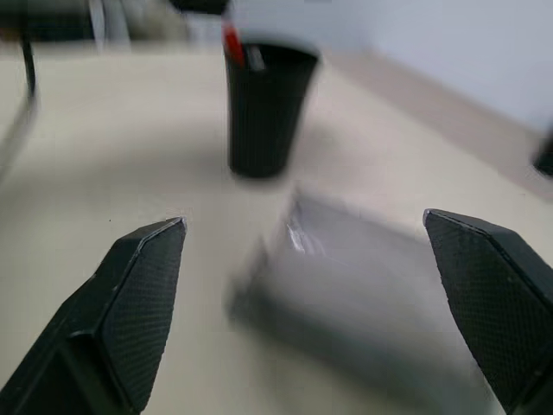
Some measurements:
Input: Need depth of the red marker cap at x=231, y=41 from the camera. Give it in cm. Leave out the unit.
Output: 27.0
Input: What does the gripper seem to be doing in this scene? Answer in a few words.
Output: Approaching a blurry grey object, perhaps to grasp it
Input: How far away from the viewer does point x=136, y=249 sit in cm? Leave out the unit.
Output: 7.1
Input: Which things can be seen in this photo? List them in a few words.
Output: Gripper fingers, black cup, red item, grey block-like object, dark cable, table
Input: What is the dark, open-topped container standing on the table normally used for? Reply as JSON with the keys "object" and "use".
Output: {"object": "black cup", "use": "holding pens or other small items"}
